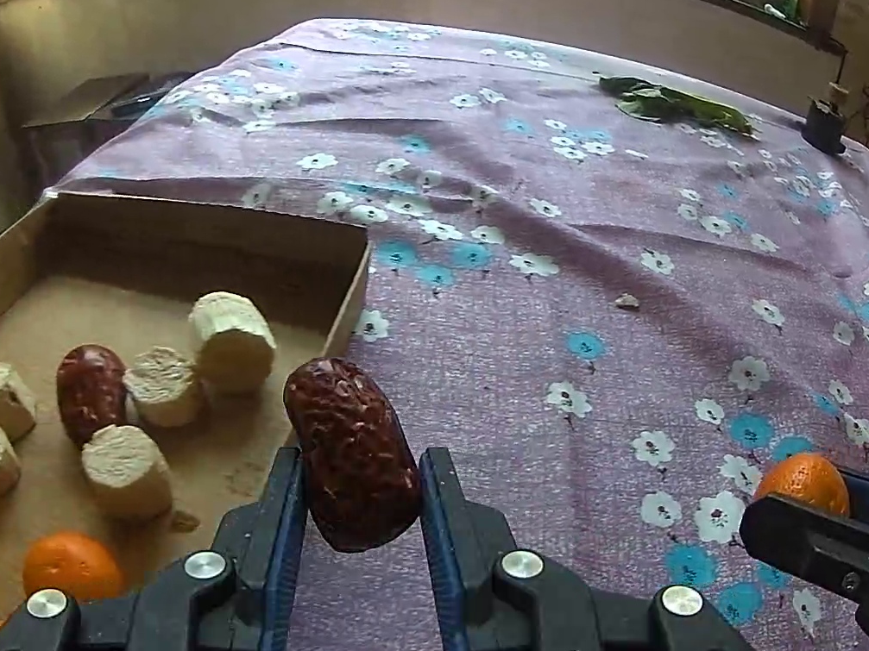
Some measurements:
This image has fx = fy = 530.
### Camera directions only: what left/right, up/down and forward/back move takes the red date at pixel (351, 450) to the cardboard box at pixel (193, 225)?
8.7 centimeters to the left / 7.8 centimeters up / 15.7 centimeters forward

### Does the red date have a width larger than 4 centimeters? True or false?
false

